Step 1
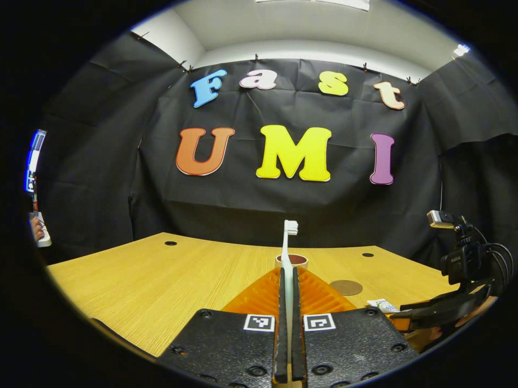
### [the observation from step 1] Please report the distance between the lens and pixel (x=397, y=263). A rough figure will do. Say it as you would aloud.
four hundred thirty-one millimetres

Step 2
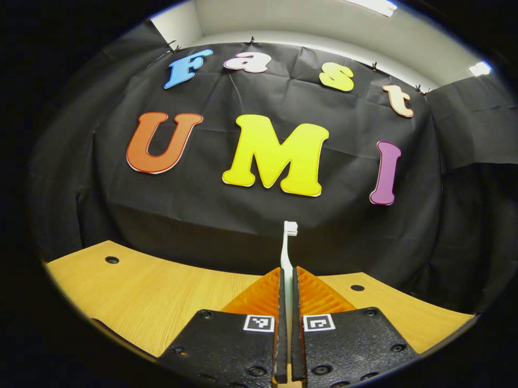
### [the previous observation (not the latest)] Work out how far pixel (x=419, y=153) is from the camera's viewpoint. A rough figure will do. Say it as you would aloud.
five hundred ninety-eight millimetres

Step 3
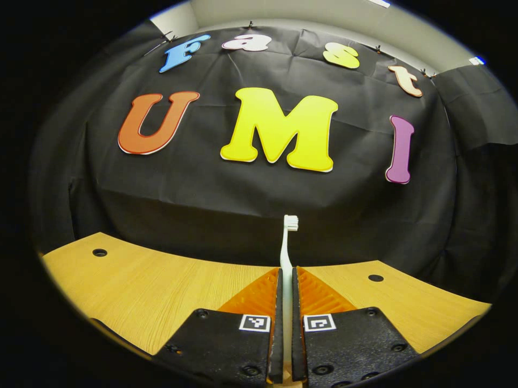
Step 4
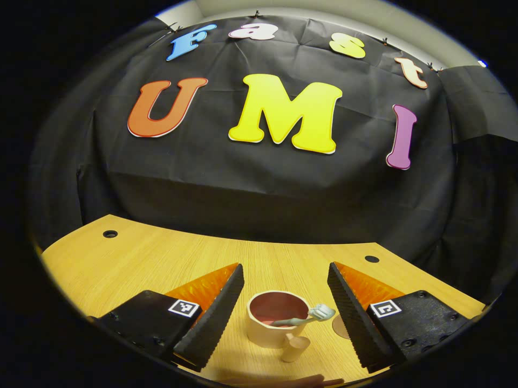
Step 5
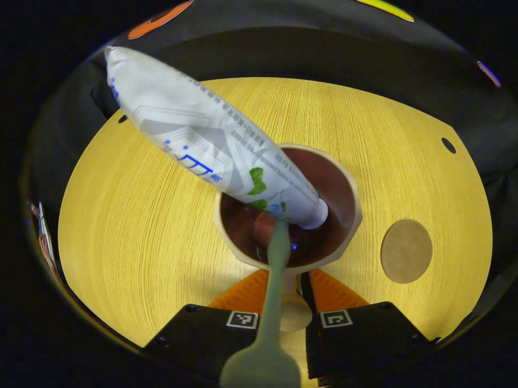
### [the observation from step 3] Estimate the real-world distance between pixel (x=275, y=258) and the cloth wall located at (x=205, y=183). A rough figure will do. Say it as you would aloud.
three hundred nineteen millimetres

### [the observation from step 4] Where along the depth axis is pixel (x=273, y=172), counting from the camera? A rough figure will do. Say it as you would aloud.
five hundred two millimetres

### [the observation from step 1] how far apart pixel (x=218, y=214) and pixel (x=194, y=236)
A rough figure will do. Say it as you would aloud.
one hundred seventy-six millimetres

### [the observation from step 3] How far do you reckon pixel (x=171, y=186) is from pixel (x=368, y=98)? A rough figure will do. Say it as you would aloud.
eight hundred ten millimetres

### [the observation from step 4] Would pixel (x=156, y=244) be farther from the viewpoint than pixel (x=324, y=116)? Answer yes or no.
no

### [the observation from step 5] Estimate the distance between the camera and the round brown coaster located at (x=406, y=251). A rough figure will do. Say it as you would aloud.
one hundred forty-eight millimetres

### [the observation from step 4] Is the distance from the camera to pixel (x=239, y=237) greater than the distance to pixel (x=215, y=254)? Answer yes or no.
yes

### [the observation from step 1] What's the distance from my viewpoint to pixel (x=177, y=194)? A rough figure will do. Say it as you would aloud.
seven hundred fifty-seven millimetres

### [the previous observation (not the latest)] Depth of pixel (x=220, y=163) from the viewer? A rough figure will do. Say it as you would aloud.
four hundred ninety-two millimetres

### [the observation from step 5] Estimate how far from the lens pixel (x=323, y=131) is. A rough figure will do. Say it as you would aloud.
two hundred forty millimetres

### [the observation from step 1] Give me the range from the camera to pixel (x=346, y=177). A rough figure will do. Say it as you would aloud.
seven hundred twenty-one millimetres

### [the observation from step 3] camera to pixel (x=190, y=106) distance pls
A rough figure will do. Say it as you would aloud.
four hundred sixty-four millimetres

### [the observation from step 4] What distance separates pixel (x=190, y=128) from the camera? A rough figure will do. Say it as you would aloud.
four hundred seventy-four millimetres

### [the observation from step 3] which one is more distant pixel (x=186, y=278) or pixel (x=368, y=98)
pixel (x=368, y=98)

